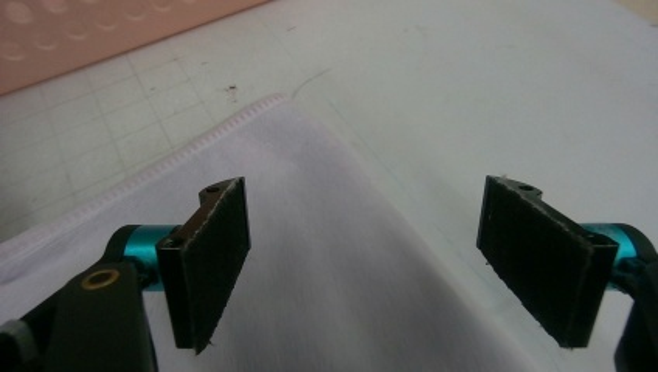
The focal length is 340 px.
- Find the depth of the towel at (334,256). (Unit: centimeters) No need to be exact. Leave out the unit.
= 14
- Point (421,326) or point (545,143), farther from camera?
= point (545,143)
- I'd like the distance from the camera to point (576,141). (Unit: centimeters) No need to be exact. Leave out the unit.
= 17
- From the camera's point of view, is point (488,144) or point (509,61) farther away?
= point (509,61)
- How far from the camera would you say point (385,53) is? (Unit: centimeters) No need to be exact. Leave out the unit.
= 20
